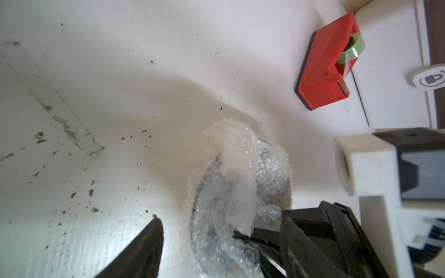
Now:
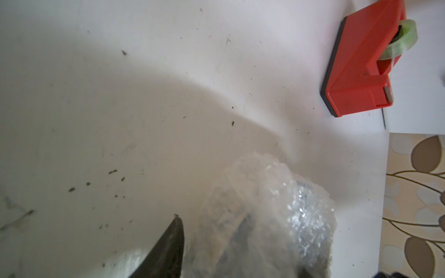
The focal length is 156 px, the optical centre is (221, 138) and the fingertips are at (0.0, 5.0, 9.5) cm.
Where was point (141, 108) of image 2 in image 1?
[161, 94]
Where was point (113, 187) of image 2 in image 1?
[144, 140]
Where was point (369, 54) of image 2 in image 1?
[329, 59]
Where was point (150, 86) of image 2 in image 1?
[166, 81]
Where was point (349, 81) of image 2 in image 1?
[314, 80]
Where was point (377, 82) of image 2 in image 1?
[333, 79]
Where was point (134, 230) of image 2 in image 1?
[156, 170]
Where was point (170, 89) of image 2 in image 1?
[178, 84]
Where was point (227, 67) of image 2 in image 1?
[216, 70]
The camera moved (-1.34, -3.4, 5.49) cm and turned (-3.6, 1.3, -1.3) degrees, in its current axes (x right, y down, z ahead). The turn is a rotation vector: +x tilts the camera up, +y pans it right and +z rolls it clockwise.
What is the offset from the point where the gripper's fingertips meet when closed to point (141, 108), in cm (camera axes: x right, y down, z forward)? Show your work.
In image 1: (161, 94)
Lens distortion: small, but non-square pixels can throw off triangulation
Depth ≈ 9.2 cm
Right of the camera = (x − centre x) × depth / focal length = (141 − 221) × 9.2 / 156 = -4.7 cm
Down from the camera = (y − centre y) × depth / focal length = (108 − 138) × 9.2 / 156 = -1.8 cm
From the fingertips = (right, down, depth) − fingertips = (-4.7, -1.8, 9.2) − (0.0, 5.0, 9.5) = (-4.7, -6.8, -0.3) cm
Between the fingers? no
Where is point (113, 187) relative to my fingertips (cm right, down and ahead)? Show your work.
In image 1: (144, 140)
Lens distortion: small
Without the rotation = (144, 140) rotated by (3.6, -1.3, 1.3) degrees = (140, 128)
Disparity in y = 128 − 187 = -59 px
Pixels from centre = 128 − 138 = -10 px
Depth = (focal length × move down − pixels from centre × move ahead) / disparity = (156 × (-3.4) − (-10) × 5.49) / (-59) = (-530.4 − (-54.9)) / (-59) = -475.5 / (-59) = 8.1 cm
Right of the camera = (x − centre x) × depth / focal length = (113 − 221) × 8.1 / 156 = -5.6 cm
Down from the camera = (y − centre y) × depth / focal length = (187 − 138) × 8.1 / 156 = 2.5 cm
From the fingertips = (right, down, depth) − fingertips = (-5.6, 2.5, 8.1) − (0.0, 5.0, 9.5) = (-5.6, -2.5, -1.4) cm
Between the fingers? no
